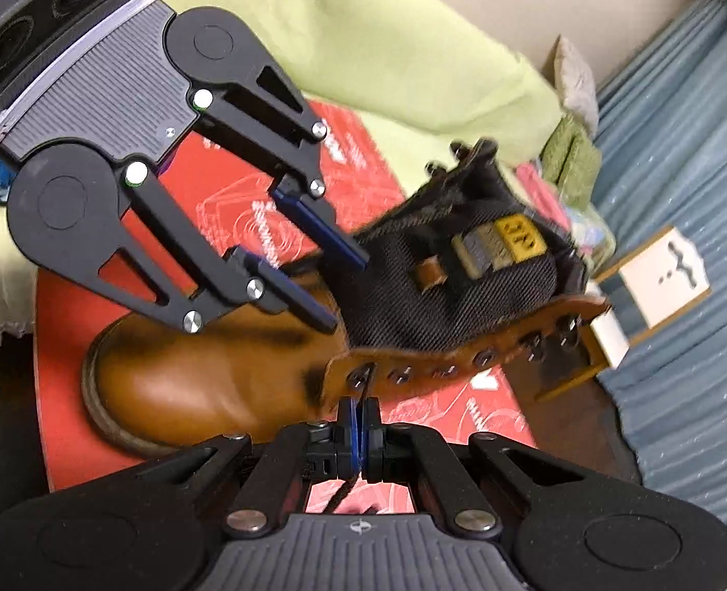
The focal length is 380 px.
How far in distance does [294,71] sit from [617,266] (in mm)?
1590

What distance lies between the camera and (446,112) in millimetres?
1302

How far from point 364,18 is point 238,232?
933 millimetres

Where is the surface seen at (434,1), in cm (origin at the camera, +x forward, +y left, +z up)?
(92.1, -21.7, 91.4)

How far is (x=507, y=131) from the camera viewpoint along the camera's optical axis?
1495 mm

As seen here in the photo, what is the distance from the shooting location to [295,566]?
41 mm

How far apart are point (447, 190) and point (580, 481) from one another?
158 mm

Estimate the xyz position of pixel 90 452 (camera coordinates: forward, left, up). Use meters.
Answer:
(0.149, 0.141, -0.078)

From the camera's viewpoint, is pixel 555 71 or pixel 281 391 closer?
pixel 281 391

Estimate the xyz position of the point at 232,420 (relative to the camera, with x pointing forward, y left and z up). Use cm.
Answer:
(16.4, 6.0, -5.7)

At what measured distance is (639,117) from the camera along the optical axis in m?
1.653

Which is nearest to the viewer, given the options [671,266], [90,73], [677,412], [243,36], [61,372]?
[90,73]

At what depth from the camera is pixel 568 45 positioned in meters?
1.464

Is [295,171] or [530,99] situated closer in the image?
[295,171]

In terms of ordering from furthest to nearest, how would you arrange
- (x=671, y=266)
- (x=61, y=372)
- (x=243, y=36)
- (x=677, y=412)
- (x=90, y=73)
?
(x=677, y=412) > (x=671, y=266) > (x=61, y=372) > (x=243, y=36) > (x=90, y=73)

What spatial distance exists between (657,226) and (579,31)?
1130 mm

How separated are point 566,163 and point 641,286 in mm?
691

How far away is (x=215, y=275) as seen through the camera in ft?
0.426

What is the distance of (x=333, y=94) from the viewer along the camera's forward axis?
107.1 centimetres

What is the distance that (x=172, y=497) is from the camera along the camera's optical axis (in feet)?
0.197

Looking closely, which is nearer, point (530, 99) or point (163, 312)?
point (163, 312)

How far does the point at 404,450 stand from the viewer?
0.101m

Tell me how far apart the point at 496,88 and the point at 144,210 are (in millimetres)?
1505
